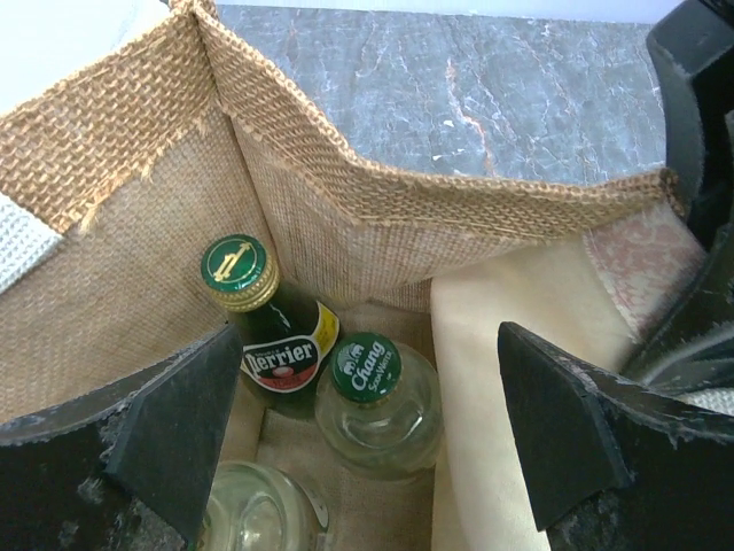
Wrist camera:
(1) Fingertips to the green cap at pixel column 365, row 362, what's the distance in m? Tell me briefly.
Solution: That's about 0.016 m.
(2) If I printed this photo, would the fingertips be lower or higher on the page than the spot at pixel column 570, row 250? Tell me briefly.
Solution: In the photo, the fingertips appear lower than the spot at pixel column 570, row 250.
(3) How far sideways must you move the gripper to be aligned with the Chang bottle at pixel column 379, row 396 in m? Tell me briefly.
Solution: 0.004 m right or so.
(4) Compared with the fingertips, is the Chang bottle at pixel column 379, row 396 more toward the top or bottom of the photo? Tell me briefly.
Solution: The Chang bottle at pixel column 379, row 396 is closer to the bottom edge than the fingertips.
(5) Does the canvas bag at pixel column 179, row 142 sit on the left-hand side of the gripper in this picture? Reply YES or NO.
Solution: YES
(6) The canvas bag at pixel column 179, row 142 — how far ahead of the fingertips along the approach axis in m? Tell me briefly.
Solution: 0.037 m from the fingertips.
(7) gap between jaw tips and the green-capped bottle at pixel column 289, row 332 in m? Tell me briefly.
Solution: Distance is 0.062 m.
